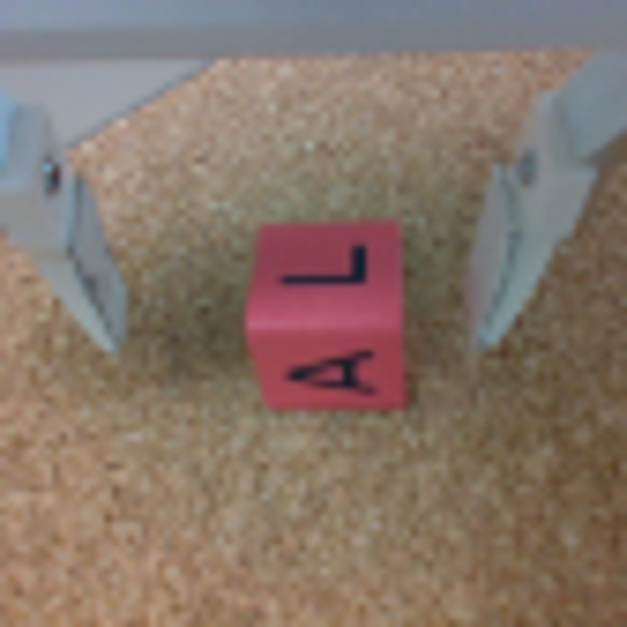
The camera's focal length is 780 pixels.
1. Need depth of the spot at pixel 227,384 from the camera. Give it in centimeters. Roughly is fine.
21cm
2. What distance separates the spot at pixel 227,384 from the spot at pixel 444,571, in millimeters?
74mm
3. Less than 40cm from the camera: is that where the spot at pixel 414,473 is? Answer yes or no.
Yes
